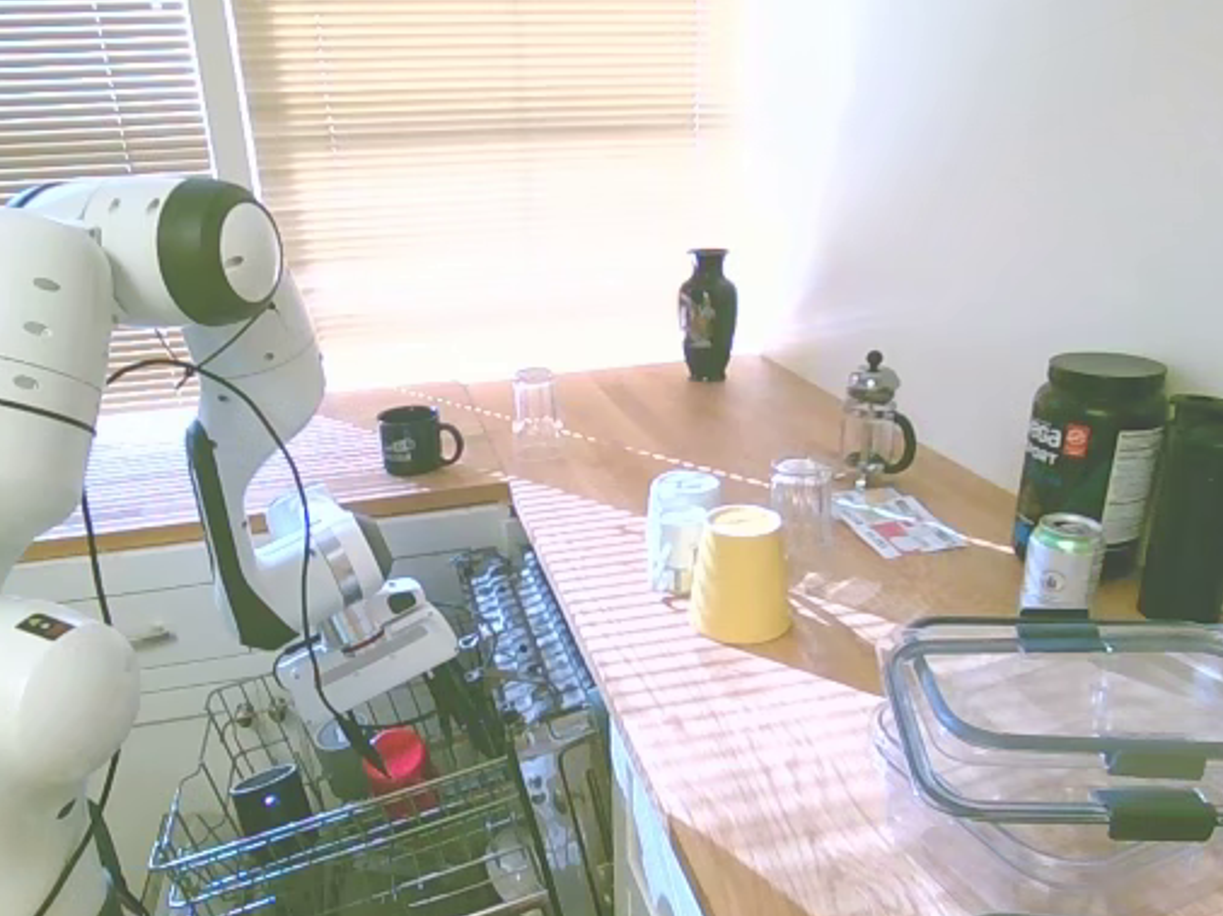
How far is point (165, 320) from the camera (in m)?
0.687
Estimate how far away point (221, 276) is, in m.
0.649
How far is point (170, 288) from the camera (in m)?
0.647
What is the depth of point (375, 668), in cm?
109.6
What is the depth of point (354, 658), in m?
1.090
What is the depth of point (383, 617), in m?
1.072
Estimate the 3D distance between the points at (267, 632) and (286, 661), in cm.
15.8
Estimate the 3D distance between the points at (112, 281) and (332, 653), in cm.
53.3
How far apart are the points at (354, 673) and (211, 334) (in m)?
0.460
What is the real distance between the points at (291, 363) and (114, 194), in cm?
20.2
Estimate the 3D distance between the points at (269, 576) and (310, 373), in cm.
21.8
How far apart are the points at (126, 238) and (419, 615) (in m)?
0.565
